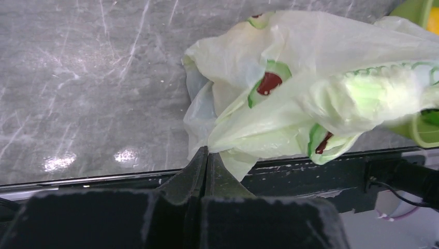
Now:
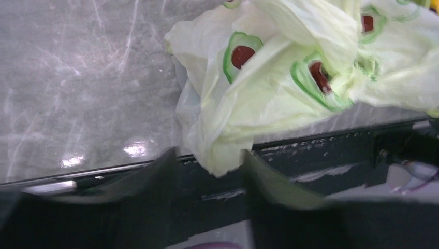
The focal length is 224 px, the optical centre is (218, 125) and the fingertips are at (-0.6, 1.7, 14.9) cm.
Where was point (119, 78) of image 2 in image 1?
[119, 86]
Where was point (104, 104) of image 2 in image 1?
[101, 110]
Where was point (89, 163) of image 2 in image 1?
[79, 170]
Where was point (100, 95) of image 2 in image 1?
[97, 101]
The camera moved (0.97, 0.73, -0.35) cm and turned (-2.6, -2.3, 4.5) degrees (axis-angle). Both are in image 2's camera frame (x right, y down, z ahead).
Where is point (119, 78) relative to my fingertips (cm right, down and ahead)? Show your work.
In image 1: (119, 86)
Lens distortion: small
With the camera's turn undone = (119, 86) rotated by (2.6, 2.3, -4.5) degrees = (126, 84)
Shift in x = 126 - 119 = 7 px, too small to triangulate
Depth by eye ≈ 27.0 cm
Right of the camera = (x - centre x) * depth / focal length = (119 - 218) * 27.0 / 224 = -11.9 cm
Down from the camera = (y - centre y) * depth / focal length = (78 - 125) * 27.0 / 224 = -5.7 cm
From the fingertips = (right, down, depth) - fingertips = (-11.9, -5.7, 27.0) - (-0.6, 1.7, 14.9) = (-11.3, -7.4, 12.1) cm
Between the fingers? no
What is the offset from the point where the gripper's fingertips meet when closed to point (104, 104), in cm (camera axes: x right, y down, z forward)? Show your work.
In image 1: (101, 110)
Lens distortion: small
With the camera's turn undone = (101, 110) rotated by (2.6, 2.3, -4.5) degrees = (111, 109)
Shift in x = 111 - 104 = 7 px, too small to triangulate
Depth by eye ≈ 26.9 cm
Right of the camera ≈ -13.9 cm
Down from the camera ≈ -2.6 cm
From the fingertips = (right, down, depth) - fingertips = (-13.9, -2.6, 26.9) - (-0.6, 1.7, 14.9) = (-13.3, -4.3, 12.0) cm
Between the fingers? no
